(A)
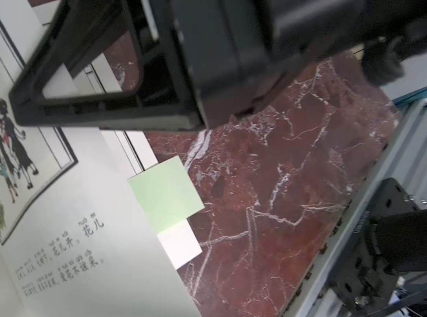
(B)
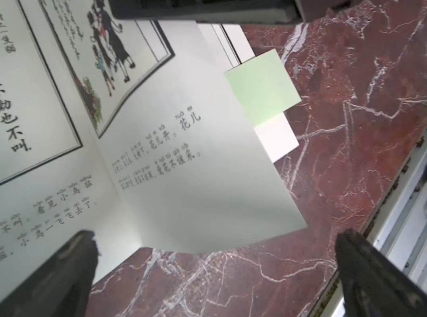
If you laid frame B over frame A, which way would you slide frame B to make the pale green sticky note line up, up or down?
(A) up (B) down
B
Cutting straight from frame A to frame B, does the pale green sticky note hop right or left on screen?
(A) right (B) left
A
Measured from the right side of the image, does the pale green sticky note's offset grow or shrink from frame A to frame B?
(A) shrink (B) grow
A
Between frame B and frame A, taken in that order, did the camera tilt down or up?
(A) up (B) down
A
